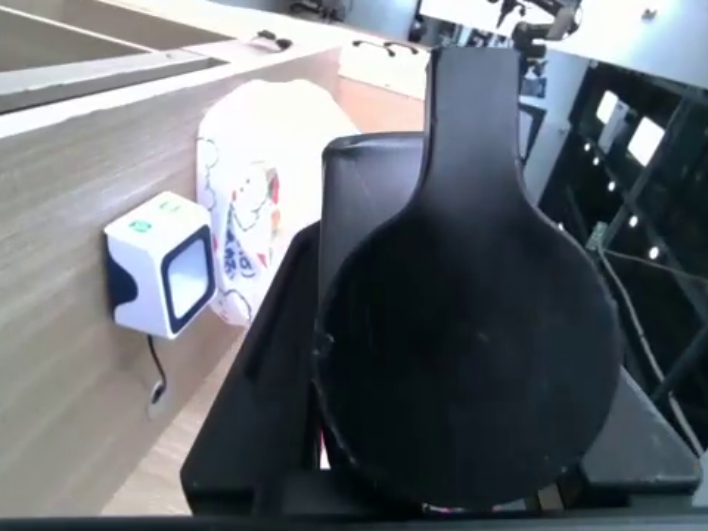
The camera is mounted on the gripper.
Q1. I'm checking: the spot at pixel column 78, row 404 further than 100cm from the camera? (Y/N)
A1. N

Q2. Tell me the distance from the viewpoint to the packet at column 252, row 192.
A2. 52.3cm

Q3. i need the depth for the scanner at column 162, row 273
A3. 43.0cm

